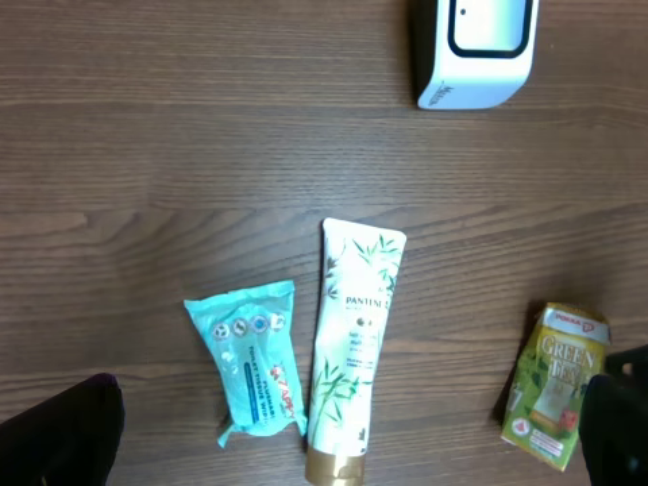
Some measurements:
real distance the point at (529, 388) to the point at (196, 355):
29.1 cm
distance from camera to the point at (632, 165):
44.5 cm
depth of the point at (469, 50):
34.7 cm
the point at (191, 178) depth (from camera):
37.2 cm
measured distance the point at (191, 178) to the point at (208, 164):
1.9 cm
